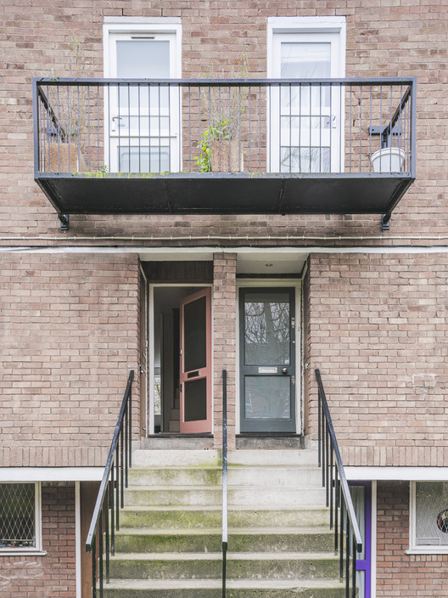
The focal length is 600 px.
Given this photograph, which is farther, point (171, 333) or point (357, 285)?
point (171, 333)

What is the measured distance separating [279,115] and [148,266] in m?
2.42

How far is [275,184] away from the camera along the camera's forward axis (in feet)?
18.6

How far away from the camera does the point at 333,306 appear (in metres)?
6.30

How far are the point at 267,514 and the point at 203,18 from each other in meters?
5.16

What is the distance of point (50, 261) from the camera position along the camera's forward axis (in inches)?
249

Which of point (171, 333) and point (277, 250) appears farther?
point (171, 333)

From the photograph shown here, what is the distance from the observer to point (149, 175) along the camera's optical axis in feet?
18.0

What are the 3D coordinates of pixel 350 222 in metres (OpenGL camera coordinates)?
(1.36, 0.82, -6.41)

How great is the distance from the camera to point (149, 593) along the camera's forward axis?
477 centimetres

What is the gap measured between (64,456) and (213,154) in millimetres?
3423

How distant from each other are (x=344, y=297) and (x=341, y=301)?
0.05 m

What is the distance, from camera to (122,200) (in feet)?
19.9

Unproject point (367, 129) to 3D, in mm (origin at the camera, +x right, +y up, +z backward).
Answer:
(1555, 1830, -6441)

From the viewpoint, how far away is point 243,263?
6.89m

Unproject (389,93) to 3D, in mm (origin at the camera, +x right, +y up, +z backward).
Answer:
(1795, 2228, -6480)

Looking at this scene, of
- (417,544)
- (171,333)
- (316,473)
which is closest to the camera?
(316,473)

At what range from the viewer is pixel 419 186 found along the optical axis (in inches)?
251

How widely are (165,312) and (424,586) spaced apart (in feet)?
16.7

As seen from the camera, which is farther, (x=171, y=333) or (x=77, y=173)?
(x=171, y=333)

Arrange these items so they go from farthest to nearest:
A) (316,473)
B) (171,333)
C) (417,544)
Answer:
1. (171,333)
2. (417,544)
3. (316,473)

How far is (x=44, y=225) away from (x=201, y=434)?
3032mm

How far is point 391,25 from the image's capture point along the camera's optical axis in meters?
6.46
